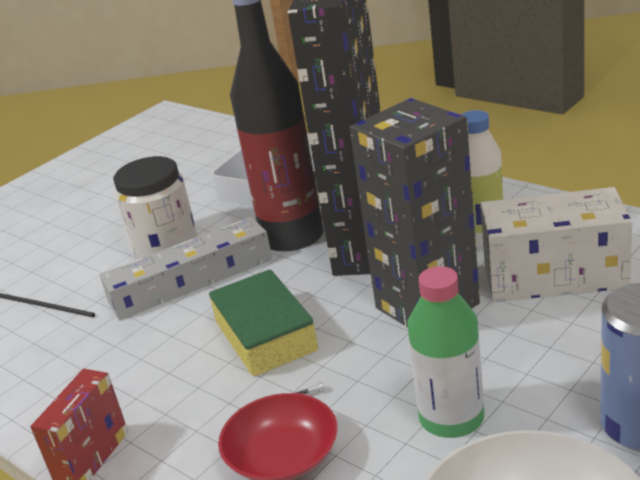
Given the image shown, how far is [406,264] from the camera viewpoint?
2.830 feet

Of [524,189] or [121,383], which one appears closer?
[121,383]

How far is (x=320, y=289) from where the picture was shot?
0.99m

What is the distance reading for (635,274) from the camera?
0.93m

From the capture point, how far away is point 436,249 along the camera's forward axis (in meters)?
0.86

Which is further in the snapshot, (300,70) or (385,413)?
(300,70)

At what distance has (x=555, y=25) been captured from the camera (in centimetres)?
296.8

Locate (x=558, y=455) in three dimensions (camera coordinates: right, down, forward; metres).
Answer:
(0.184, 0.166, 0.712)

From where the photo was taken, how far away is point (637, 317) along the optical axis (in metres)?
0.68

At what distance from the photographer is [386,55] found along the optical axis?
3.83m

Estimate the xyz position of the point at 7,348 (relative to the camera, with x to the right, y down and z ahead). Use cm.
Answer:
(-33.2, 11.5, 98.4)

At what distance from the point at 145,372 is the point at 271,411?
16.3 cm

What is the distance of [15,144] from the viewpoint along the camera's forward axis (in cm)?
360.9

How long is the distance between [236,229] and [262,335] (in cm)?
20.8

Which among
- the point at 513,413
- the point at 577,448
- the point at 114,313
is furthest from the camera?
the point at 114,313

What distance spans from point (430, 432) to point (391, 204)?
0.20m

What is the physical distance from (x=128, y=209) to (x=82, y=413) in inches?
12.75
